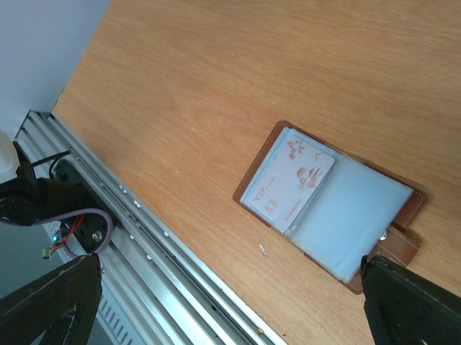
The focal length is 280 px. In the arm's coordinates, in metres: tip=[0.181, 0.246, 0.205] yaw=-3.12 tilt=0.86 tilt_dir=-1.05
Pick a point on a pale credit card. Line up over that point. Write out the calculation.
Pale credit card: pixel (289, 181)
Spot straight below the gripper: (331, 259)
Error right in the image ≈ -0.035 m
Error up in the image ≈ 0.075 m
Image right, in the arm's axes = (cos(yaw), sin(yaw)) = (cos(-3.12), sin(-3.12)) = (-1.000, -0.022)
Image up, in the arm's axes = (-sin(yaw), cos(yaw)) = (0.022, -1.000)
Move = error right × image right + error up × image up = -0.035 × (-1.000, -0.022) + 0.075 × (0.022, -1.000) = (0.037, -0.074) m
Target = tip + move = (0.181, 0.246) + (0.037, -0.074) = (0.218, 0.172) m
Distance to move = √(0.037² + (-0.074)²) = 0.083 m
Lined up before the move (within 0.02 m)? 0.083 ≥ 0.02, so no
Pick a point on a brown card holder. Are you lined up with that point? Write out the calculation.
Brown card holder: pixel (397, 247)
Spot straight below the gripper: (331, 259)
Error right in the image ≈ 0.051 m
Error up in the image ≈ 0.010 m
Image right, in the arm's axes = (cos(yaw), sin(yaw)) = (cos(-3.12), sin(-3.12)) = (-1.000, -0.022)
Image up, in the arm's axes = (-sin(yaw), cos(yaw)) = (0.022, -1.000)
Move = error right × image right + error up × image up = 0.051 × (-1.000, -0.022) + 0.010 × (0.022, -1.000) = (-0.051, -0.011) m
Target = tip + move = (0.181, 0.246) + (-0.051, -0.011) = (0.130, 0.235) m
Distance to move = √((-0.051)² + (-0.011)²) = 0.052 m
Lined up (within 0.02 m)? 0.052 ≥ 0.02, so no
